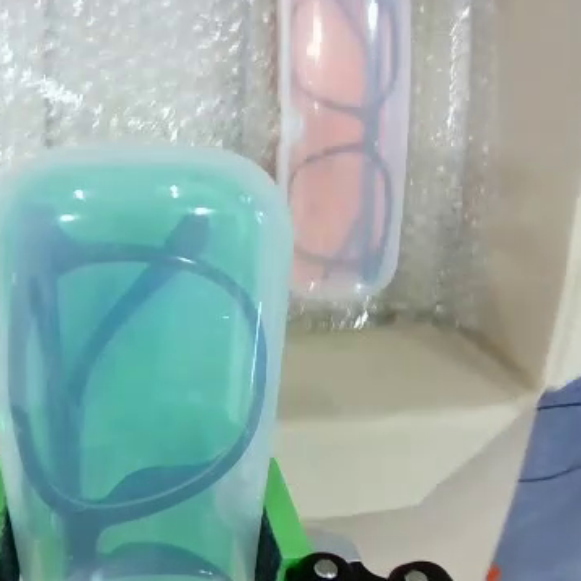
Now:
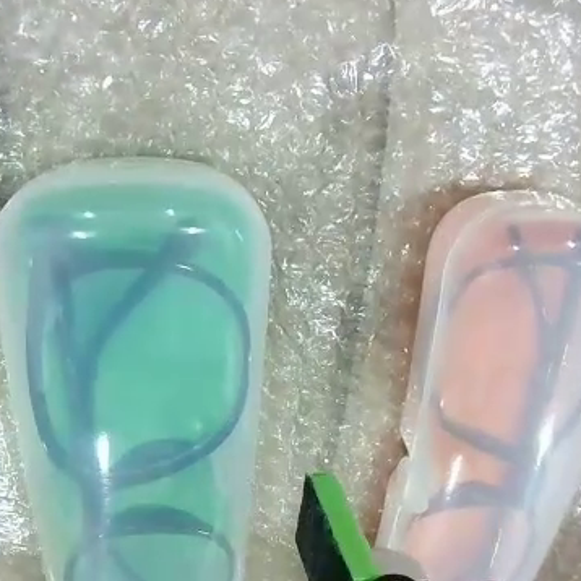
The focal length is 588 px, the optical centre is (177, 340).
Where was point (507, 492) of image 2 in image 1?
[356, 148]
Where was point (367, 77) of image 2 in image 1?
out of view
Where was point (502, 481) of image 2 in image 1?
[350, 138]
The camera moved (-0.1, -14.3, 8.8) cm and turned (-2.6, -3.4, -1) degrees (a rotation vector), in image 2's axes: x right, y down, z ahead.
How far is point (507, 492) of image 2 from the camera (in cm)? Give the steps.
Match in image 1: (356, 148)
Lens distortion: too large to triangulate
Depth by eye ≈ 15.3 cm
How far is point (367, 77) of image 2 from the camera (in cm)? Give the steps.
Match in image 1: out of view, so can't triangulate
Depth by eye ≈ 11.9 cm
